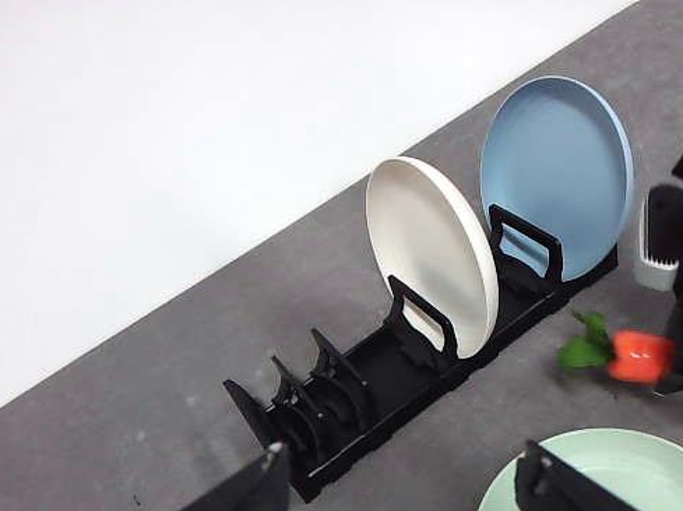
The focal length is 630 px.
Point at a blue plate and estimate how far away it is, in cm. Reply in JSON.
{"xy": [555, 166], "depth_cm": 64.6}
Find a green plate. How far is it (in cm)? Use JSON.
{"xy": [644, 468], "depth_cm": 50.9}
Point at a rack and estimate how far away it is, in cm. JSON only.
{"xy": [359, 394], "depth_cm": 63.1}
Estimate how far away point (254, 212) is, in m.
0.88
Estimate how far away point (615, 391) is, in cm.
57.9
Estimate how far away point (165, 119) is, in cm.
75.0
